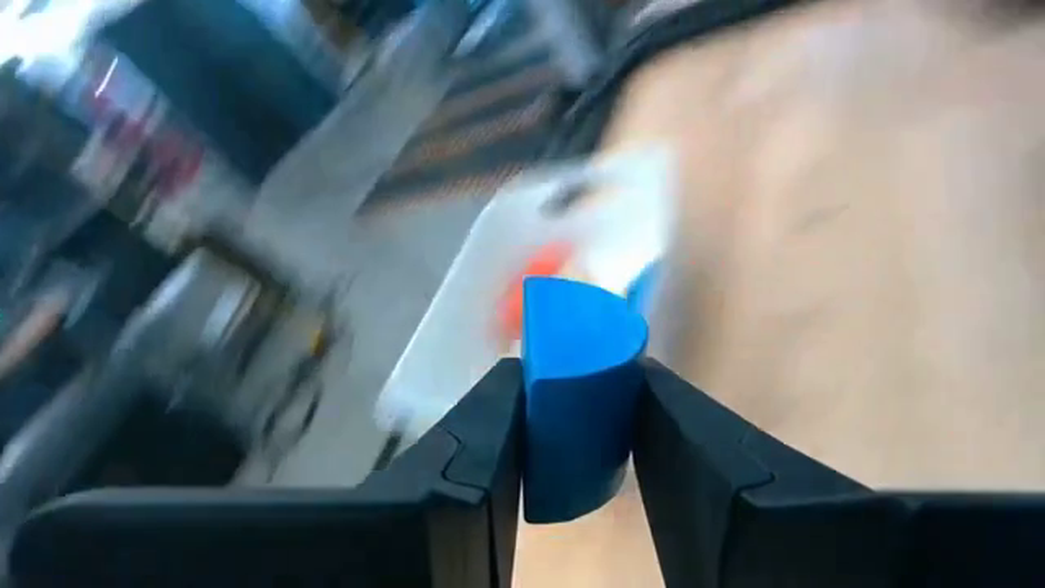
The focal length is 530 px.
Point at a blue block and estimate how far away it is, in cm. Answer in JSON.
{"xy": [580, 384], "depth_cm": 8.7}
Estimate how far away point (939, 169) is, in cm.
30.9
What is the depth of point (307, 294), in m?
2.871
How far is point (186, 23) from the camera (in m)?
3.520
